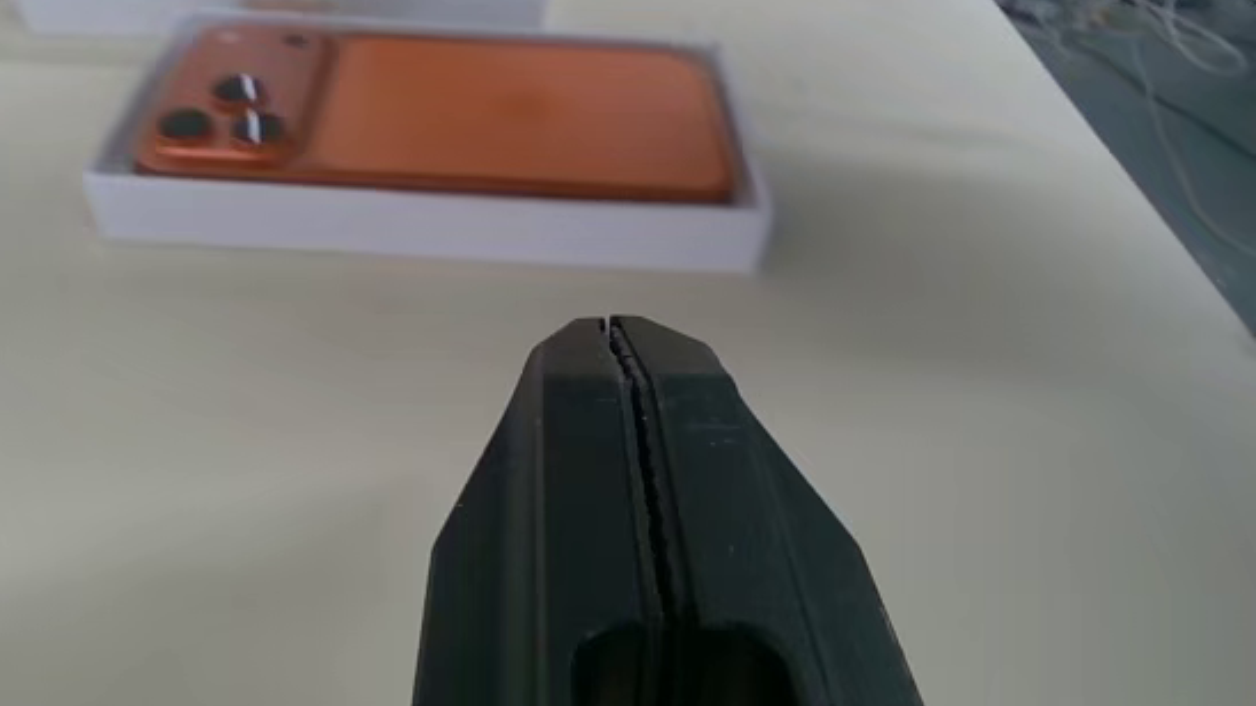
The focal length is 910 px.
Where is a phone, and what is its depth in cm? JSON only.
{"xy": [285, 104], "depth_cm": 24.5}
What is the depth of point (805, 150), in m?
0.275
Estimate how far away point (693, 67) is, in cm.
28.0
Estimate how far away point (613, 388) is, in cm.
7.5
